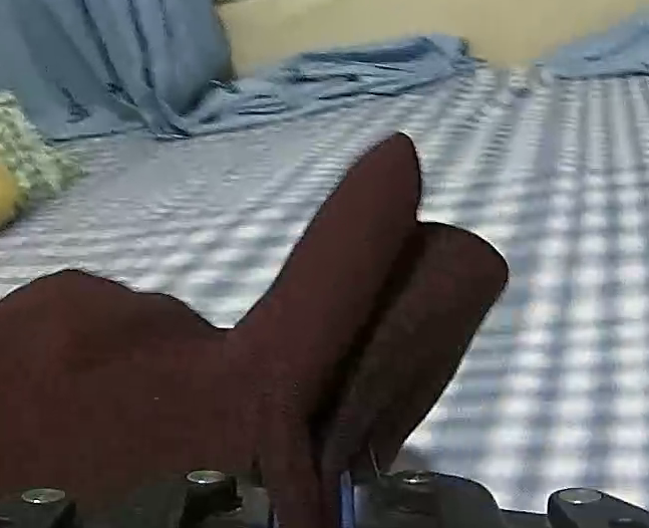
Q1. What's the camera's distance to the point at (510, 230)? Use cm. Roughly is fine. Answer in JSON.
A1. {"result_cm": 61}

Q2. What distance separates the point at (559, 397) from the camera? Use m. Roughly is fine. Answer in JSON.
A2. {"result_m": 0.38}

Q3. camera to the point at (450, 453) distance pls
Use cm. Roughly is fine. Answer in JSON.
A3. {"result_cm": 36}

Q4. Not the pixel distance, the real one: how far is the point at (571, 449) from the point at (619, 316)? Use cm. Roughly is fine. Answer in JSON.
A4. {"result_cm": 13}

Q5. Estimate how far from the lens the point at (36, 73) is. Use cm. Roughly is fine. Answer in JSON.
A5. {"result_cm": 163}

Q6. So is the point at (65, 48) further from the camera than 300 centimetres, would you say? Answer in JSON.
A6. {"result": false}

